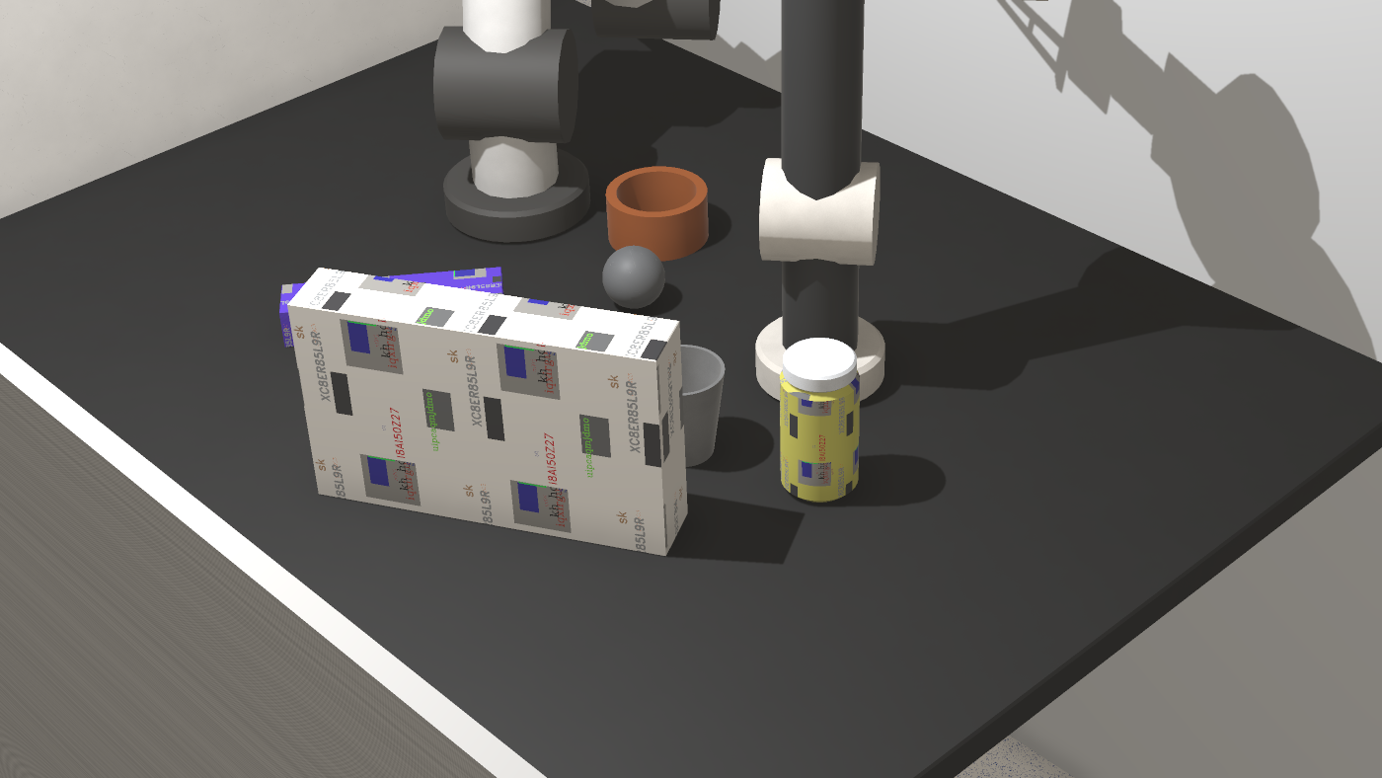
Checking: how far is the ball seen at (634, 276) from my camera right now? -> About 1.92 m.
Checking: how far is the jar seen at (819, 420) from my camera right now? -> About 1.67 m.
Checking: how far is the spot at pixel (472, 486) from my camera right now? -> About 1.69 m.
